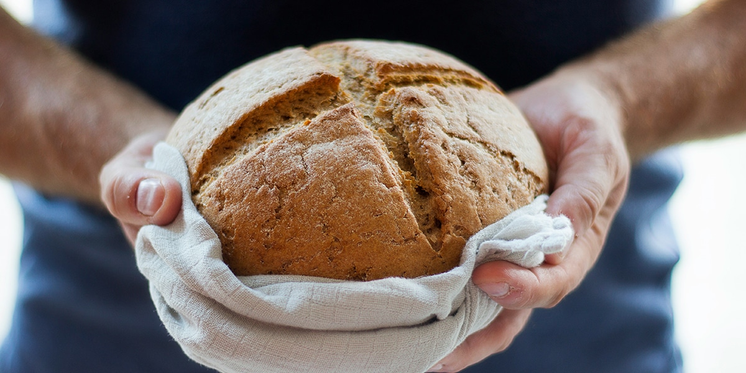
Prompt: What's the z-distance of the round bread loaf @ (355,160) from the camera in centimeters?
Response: 38.9 cm

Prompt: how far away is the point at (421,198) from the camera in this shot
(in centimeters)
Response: 40.6 cm

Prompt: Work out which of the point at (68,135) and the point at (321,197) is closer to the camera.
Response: the point at (321,197)

